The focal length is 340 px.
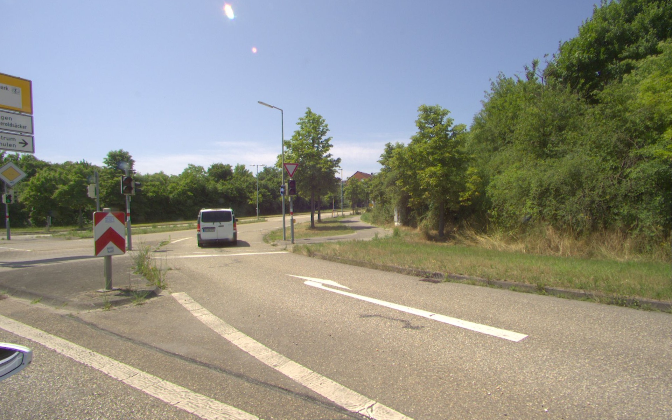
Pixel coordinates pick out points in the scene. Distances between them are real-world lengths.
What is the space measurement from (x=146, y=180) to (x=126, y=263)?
55717 mm

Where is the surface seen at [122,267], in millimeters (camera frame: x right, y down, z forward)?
(-5688, 1309, 9136)

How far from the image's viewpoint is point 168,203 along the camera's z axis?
194 feet

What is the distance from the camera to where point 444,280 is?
26.3 feet

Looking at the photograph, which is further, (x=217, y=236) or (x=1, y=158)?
(x=1, y=158)

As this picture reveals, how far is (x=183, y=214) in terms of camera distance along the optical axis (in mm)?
61223

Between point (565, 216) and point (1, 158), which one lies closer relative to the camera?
point (565, 216)

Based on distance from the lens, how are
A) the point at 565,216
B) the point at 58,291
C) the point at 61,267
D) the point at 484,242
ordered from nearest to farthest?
1. the point at 58,291
2. the point at 61,267
3. the point at 565,216
4. the point at 484,242

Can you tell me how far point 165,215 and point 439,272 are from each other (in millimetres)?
58602

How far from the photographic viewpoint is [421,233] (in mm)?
17595

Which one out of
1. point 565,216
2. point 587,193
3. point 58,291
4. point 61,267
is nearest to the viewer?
point 58,291

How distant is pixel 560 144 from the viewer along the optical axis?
51.4 feet

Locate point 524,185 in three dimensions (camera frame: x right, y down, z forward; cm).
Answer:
(813, -128, 1482)

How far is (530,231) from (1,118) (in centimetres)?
2033

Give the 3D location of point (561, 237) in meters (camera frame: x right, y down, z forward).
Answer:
(8.28, 0.74, 12.61)

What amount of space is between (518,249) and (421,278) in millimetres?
7104

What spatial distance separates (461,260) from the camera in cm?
969

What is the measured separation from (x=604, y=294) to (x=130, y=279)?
909cm

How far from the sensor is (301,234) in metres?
23.3

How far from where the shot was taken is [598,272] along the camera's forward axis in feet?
25.1

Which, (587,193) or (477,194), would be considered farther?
(477,194)

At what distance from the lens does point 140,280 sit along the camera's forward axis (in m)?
7.10

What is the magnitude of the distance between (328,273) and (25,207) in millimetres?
58298
